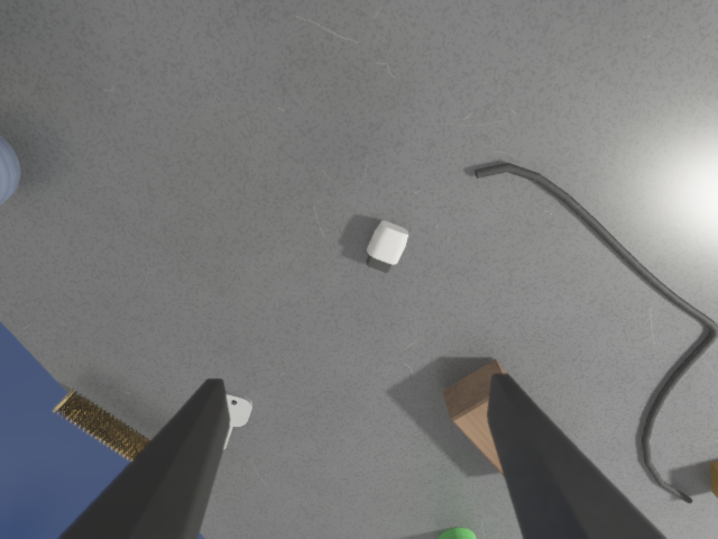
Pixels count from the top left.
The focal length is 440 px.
**Question:** How long would a straight line from the bolt located at [101, 425] to the spot at [346, 496] be? (Unit: mm) Just the number.
**Answer:** 164

**Question:** How much farther from the viewer is the plug located at [386, 246] than the spot at [344, 5]? (Unit: mm) Just the number.
**Answer:** 32

**Question:** Straight-line distance, the plug located at [386, 246] to the spot at [344, 5]? (Unit: mm) Just the number.
**Answer:** 107

**Question:** Camera distance of the spot at [569, 139]? (Unit: mm) Just the number.
**Answer:** 211

**Question:** Which one's further back, the bolt located at [101, 425] or the spot at [239, 524]?
**Answer:** spot at [239, 524]

